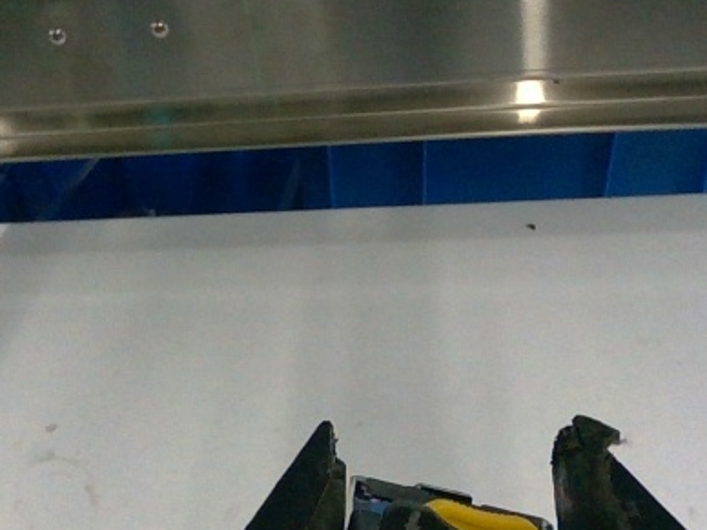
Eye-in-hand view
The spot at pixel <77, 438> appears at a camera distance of 0.388 meters.
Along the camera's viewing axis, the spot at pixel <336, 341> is 0.413 meters out.
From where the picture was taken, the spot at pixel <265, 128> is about 0.406 meters away.
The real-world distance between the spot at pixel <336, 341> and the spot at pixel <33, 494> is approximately 0.172 meters.
